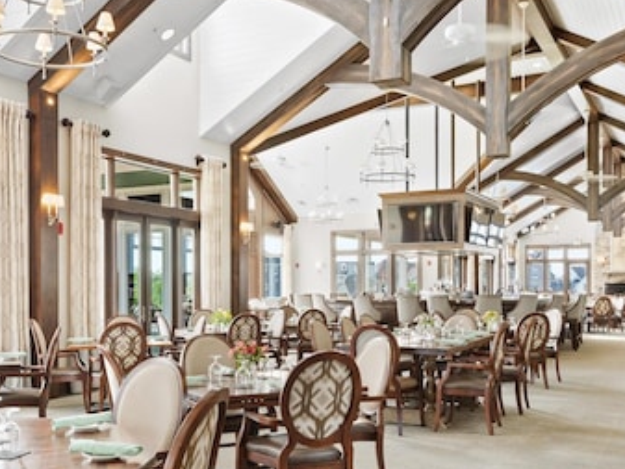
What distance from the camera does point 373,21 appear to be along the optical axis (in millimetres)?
7040

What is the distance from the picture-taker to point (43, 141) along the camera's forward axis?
808 centimetres

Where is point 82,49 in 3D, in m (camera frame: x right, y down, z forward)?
(-2.56, -2.05, 7.97)

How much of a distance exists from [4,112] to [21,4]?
1124 mm

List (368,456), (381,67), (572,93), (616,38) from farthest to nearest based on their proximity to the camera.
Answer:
(572,93) > (616,38) > (381,67) > (368,456)

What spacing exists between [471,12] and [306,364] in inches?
372

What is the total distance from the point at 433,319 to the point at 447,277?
424 inches

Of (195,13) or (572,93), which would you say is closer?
(195,13)

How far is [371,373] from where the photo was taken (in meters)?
4.57

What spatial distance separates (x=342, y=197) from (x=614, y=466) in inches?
482

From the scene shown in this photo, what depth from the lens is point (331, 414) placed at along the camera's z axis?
3706 millimetres

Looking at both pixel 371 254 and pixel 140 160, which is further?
pixel 371 254

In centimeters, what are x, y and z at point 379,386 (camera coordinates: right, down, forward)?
(41, 95, 448)

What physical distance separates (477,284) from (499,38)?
38.6ft

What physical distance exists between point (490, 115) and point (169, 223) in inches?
197

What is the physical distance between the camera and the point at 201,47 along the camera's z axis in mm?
11528

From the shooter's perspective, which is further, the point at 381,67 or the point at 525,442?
the point at 381,67

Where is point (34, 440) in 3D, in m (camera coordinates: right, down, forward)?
(-1.05, 0.78, 2.60)

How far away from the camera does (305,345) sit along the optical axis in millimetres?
8545

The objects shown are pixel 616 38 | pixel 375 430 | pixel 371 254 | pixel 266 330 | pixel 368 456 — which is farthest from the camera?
pixel 371 254

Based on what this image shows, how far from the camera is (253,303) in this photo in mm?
14060

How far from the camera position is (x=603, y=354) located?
13.2 m

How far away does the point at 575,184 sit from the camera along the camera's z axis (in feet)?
77.4
